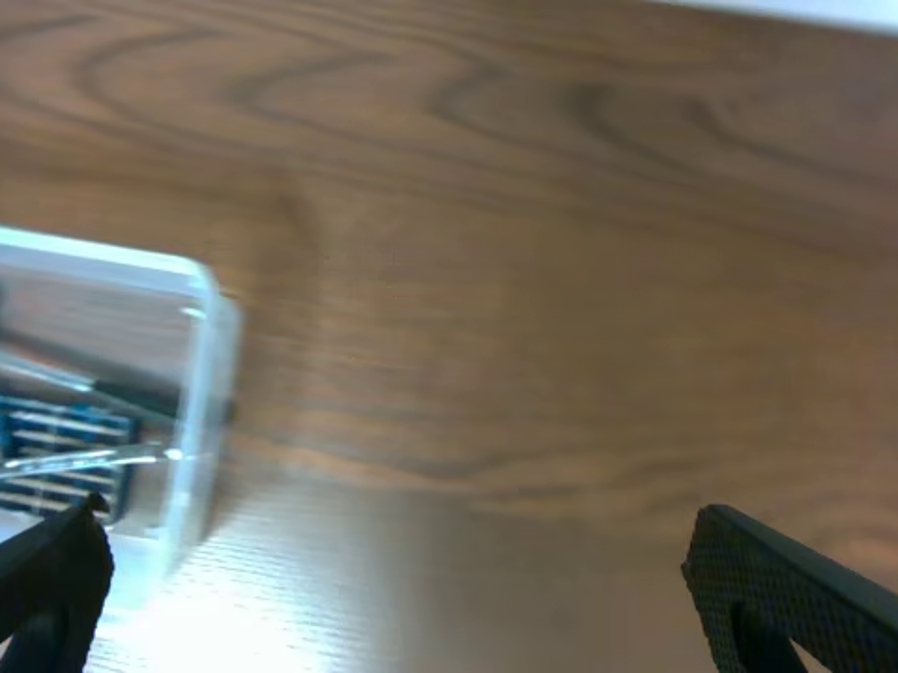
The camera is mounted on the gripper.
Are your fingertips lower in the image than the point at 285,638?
No.
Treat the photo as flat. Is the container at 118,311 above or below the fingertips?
In the photo, the container at 118,311 is above the fingertips.
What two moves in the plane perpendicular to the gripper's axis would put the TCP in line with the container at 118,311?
It's 182 mm left and 80 mm down.
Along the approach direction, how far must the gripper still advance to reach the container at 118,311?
295 mm forward.
